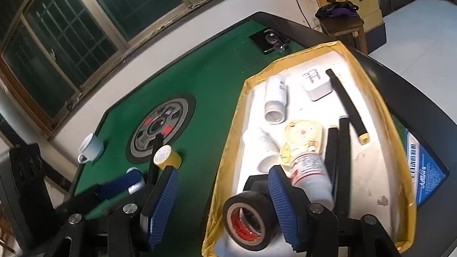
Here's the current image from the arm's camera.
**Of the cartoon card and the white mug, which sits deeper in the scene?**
white mug

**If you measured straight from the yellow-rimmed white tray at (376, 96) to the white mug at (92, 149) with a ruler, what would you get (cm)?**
69.7

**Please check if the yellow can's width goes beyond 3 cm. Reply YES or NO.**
YES

